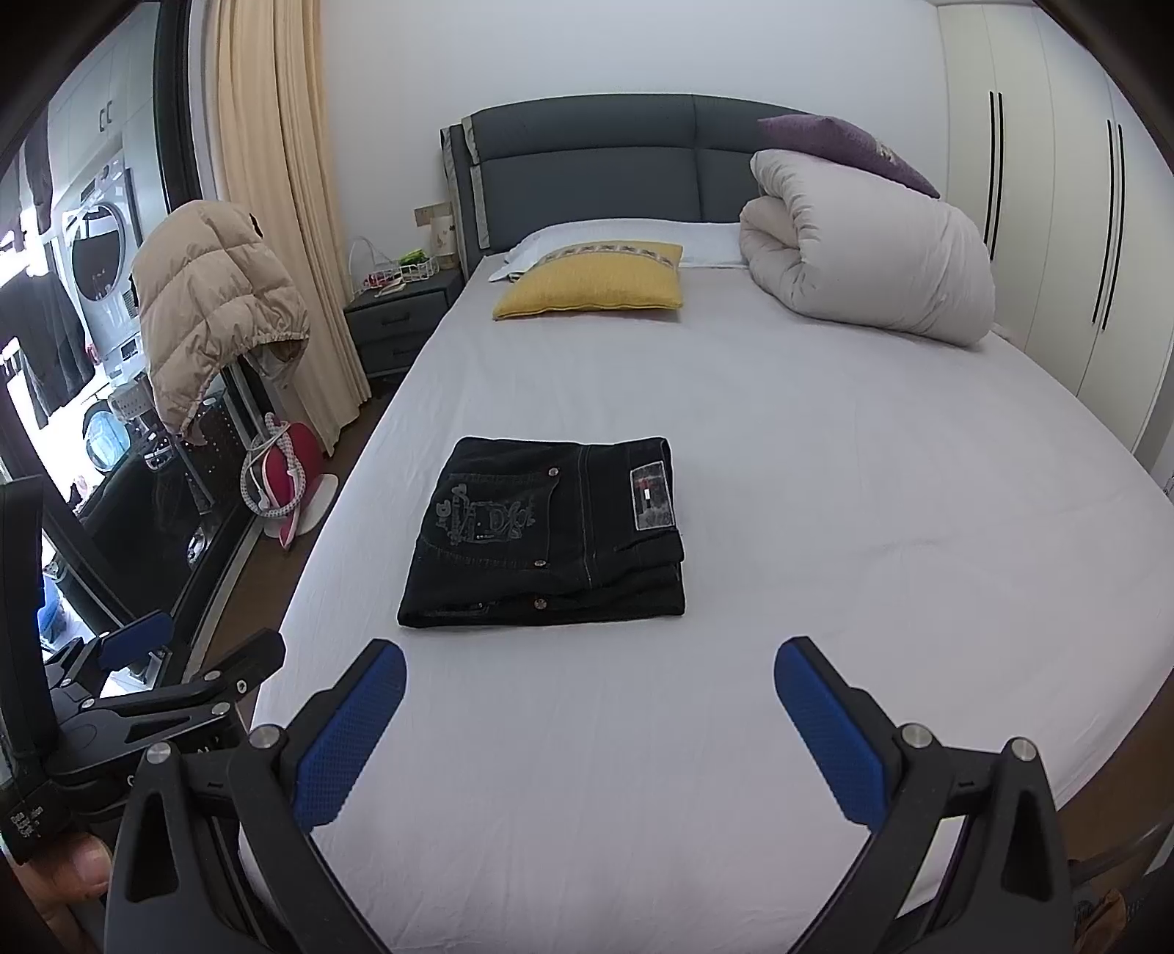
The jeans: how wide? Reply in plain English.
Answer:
About 242 millimetres across.
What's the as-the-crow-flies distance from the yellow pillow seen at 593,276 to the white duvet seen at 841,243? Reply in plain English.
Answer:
I'd say 598 millimetres.
